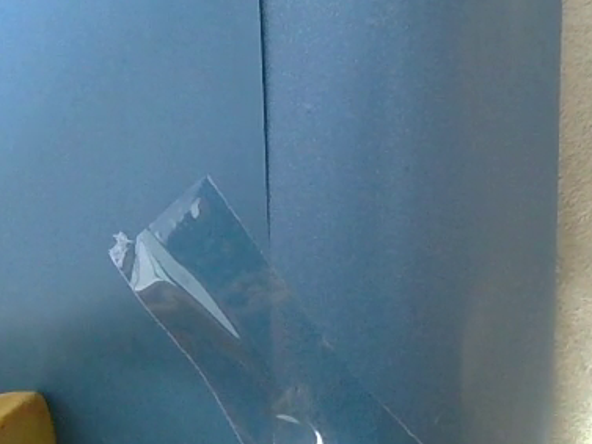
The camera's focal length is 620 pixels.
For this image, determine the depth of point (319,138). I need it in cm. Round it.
7
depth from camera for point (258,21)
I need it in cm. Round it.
7
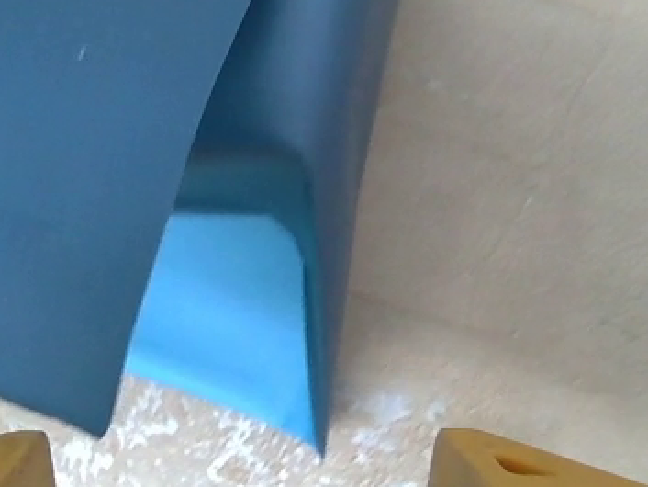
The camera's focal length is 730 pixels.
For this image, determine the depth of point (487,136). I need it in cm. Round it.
20
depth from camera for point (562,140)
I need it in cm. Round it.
19
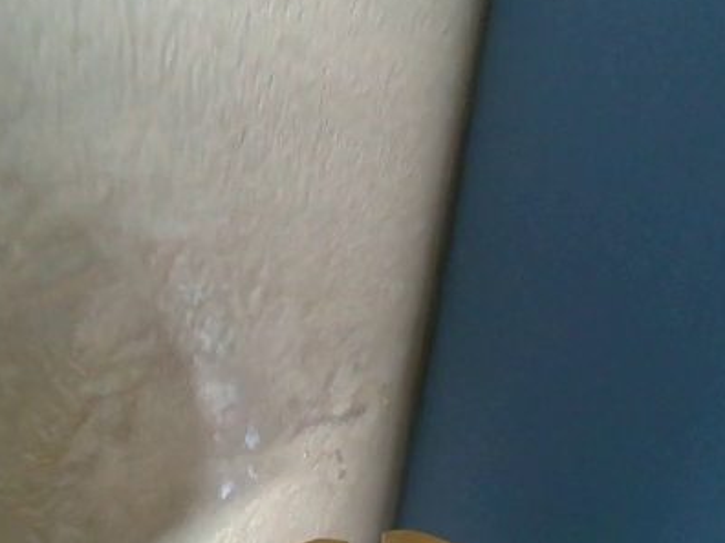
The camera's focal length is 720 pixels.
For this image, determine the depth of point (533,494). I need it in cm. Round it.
12
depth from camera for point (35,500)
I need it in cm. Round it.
8
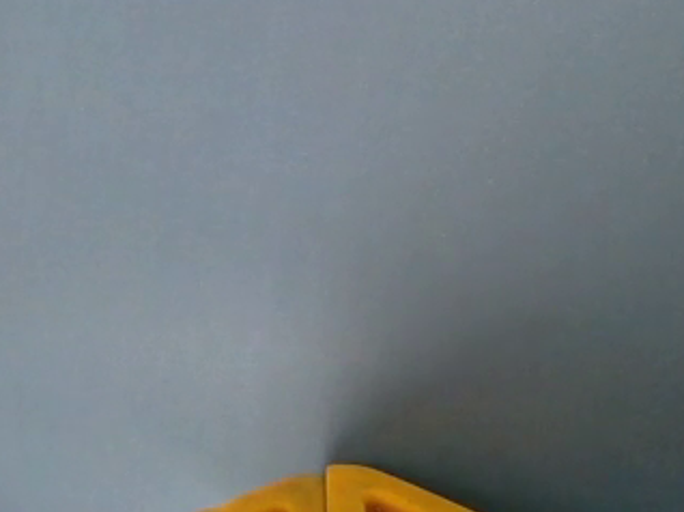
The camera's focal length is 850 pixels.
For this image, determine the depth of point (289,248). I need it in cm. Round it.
10
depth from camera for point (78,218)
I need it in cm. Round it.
11
